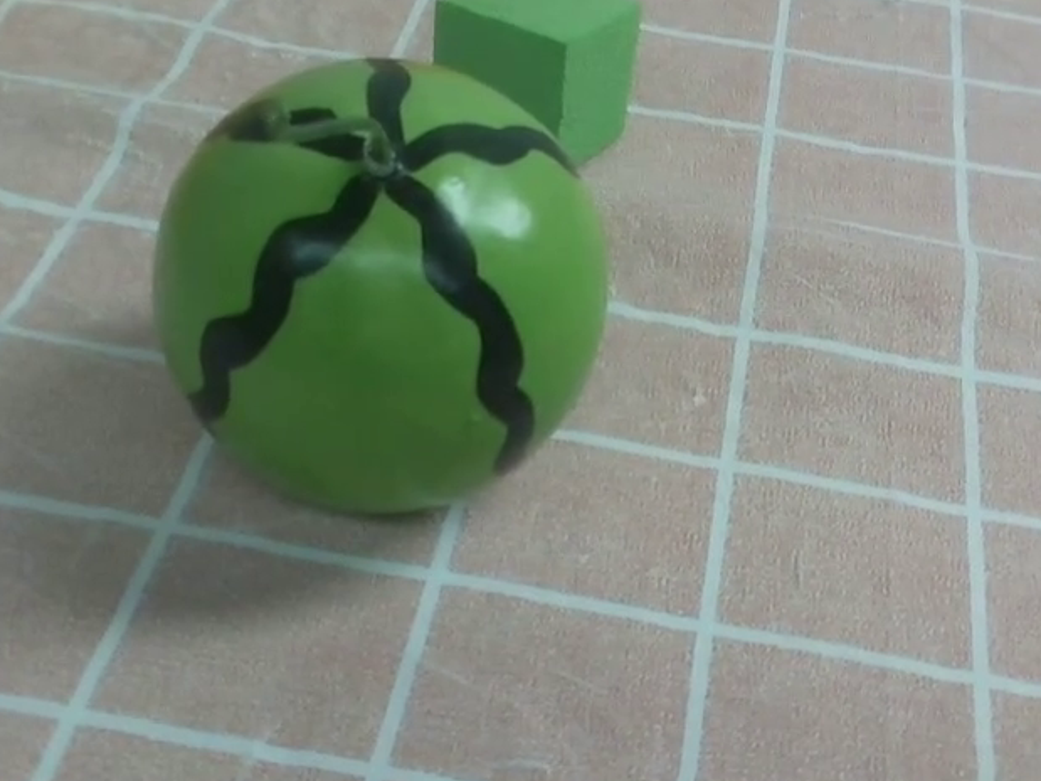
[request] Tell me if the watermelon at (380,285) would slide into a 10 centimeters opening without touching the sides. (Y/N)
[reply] Y
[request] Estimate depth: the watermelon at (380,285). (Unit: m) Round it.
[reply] 0.23 meters
